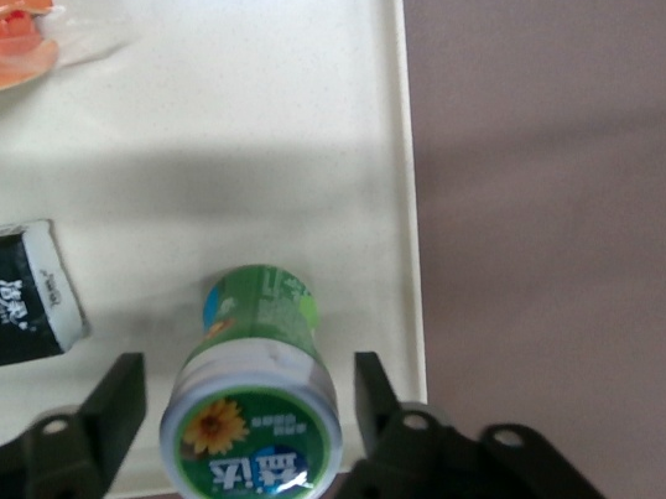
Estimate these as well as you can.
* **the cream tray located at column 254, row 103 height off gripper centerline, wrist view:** 3.5 in up
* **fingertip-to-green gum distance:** 0.9 in
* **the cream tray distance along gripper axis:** 2.0 in
